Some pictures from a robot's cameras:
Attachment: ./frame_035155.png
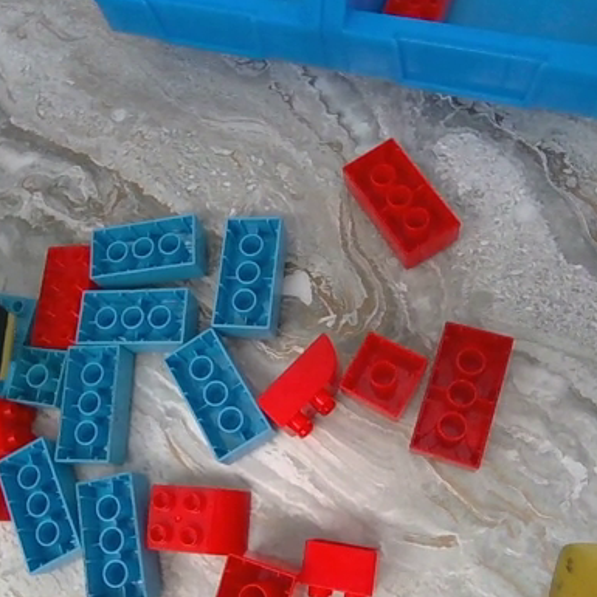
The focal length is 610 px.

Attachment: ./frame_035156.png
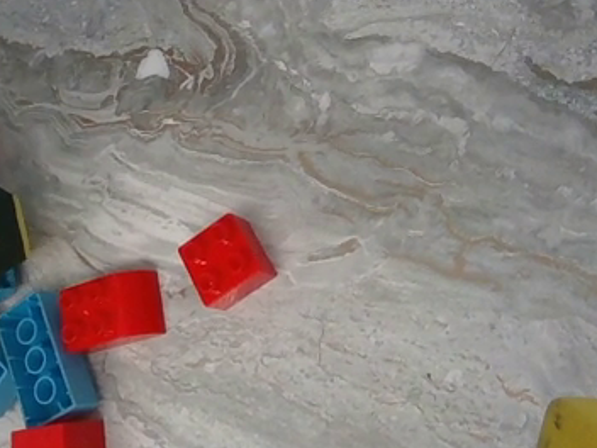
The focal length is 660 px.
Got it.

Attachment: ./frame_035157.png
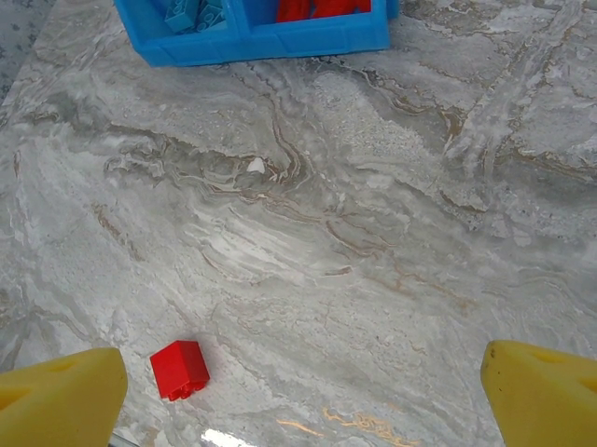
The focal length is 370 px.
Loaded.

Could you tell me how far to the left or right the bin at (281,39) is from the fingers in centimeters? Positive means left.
1.9
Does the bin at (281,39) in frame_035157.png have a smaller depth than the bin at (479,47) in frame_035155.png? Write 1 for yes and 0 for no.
0
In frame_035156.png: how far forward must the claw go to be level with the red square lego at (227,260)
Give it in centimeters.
18.1
